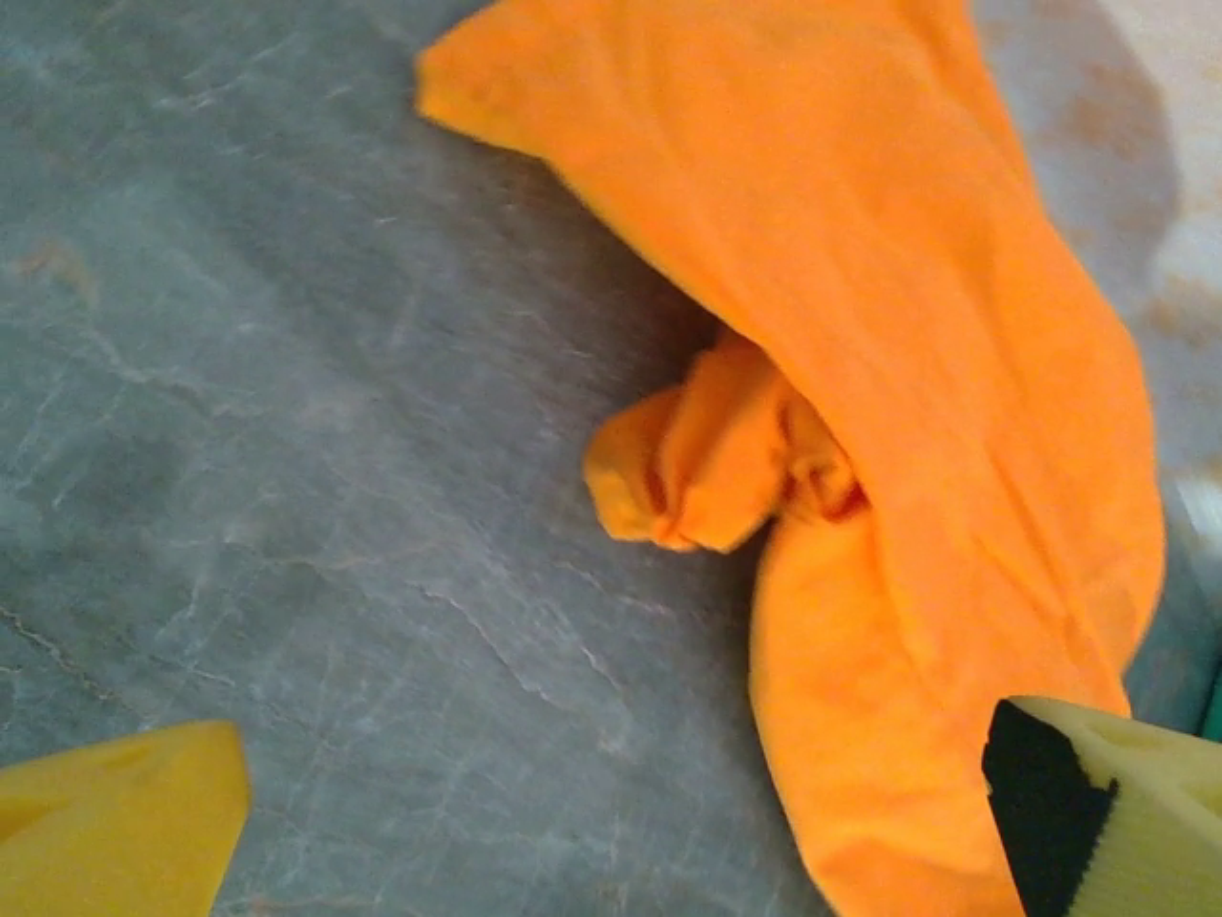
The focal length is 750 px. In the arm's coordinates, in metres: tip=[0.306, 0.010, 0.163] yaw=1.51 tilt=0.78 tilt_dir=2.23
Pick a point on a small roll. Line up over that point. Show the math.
Small roll: at (697, 469)
Spot straight below the gripper: (305, 597)
Offset right in the picture ≈ 0.107 m
Offset up in the picture ≈ 0.037 m
Picture right, in the arm's axes = (cos(yaw), sin(yaw)) = (cos(1.51), sin(1.51)) = (0.061, 0.998)
Picture up, in the arm's axes = (-sin(yaw), cos(yaw)) = (-0.998, 0.061)
Move = offset right × picture right + offset up × picture up = 0.107 × (0.061, 0.998) + 0.037 × (-0.998, 0.061) = (-0.030, 0.109) m
Goal = tip + move = (0.306, 0.010) + (-0.030, 0.109) = (0.276, 0.119) m
Length of the move = √((-0.030)² + 0.109²) = 0.113 m
Already lined up (within 0.02 m)? 0.113 ≥ 0.02, so no
